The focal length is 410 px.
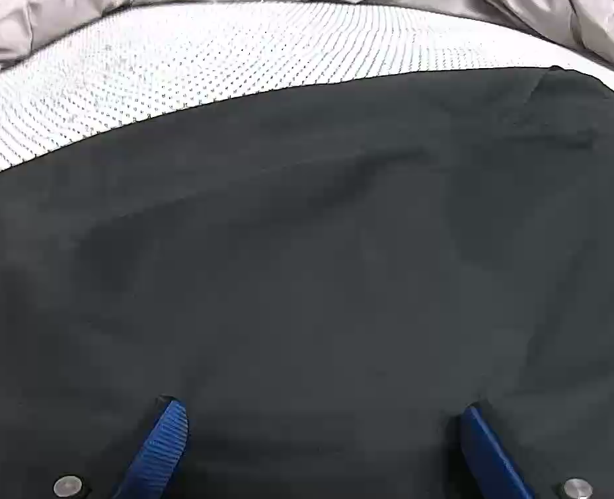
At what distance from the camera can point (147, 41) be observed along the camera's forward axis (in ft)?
1.301

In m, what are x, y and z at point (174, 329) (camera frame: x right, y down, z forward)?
(-0.046, 0.027, 0.135)

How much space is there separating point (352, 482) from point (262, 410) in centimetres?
3.6

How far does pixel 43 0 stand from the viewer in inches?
16.79

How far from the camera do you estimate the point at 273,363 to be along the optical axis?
12.7 cm

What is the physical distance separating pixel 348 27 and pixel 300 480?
0.472 metres

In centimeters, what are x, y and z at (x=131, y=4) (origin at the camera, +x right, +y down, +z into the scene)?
(-27.8, -39.9, 52.2)

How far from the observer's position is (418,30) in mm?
455

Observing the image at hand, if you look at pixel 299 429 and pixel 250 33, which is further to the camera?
pixel 250 33

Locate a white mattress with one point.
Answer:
[201, 52]

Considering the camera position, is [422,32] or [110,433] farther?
[422,32]

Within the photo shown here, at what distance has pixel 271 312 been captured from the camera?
138mm

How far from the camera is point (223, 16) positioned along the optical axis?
0.457 metres

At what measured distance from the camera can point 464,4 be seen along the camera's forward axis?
21.98 inches

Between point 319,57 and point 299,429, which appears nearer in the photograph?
point 299,429

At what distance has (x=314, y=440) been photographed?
0.113 m

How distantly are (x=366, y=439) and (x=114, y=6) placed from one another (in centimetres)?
66.8

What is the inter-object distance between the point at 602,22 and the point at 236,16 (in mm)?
580
